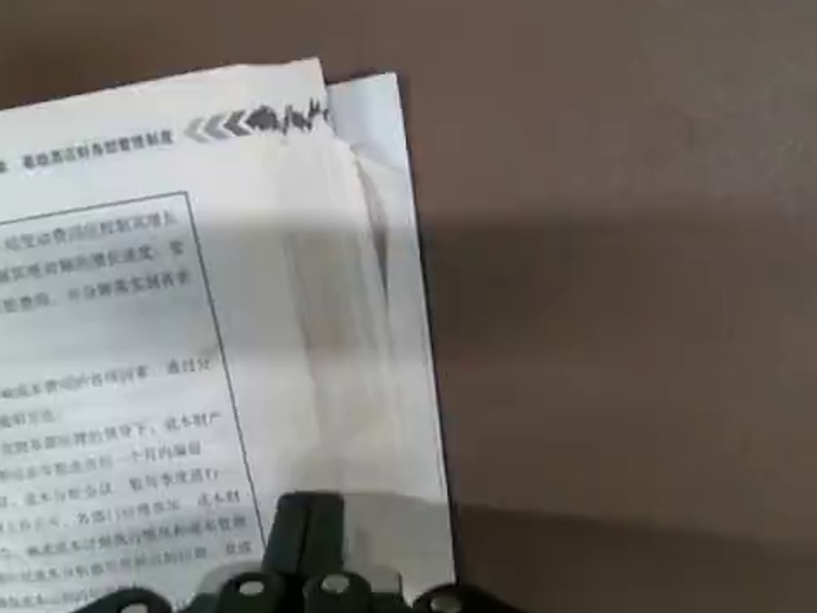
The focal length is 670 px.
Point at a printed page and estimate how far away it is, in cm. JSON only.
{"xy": [76, 289], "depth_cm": 15.3}
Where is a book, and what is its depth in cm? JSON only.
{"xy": [111, 318], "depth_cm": 15.2}
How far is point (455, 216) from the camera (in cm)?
14.5
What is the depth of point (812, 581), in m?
0.128
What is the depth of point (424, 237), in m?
0.147
